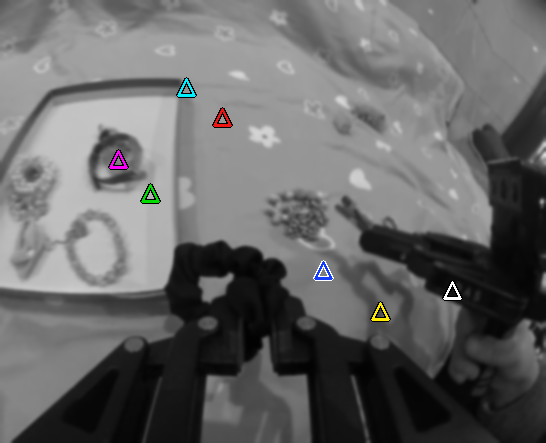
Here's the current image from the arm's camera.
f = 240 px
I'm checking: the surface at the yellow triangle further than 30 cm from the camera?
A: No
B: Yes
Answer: A
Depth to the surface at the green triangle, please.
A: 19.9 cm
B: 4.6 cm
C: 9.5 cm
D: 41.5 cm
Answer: A
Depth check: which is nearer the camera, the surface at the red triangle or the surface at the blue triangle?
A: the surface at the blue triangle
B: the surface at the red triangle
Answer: A
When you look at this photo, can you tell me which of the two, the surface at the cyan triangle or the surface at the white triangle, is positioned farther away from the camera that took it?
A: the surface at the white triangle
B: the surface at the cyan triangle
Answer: B
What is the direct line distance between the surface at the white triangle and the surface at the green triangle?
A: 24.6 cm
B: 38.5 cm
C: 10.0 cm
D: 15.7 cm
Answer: A
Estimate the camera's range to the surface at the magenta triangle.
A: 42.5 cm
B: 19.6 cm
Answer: B
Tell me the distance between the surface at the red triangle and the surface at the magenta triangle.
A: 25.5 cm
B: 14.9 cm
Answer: B
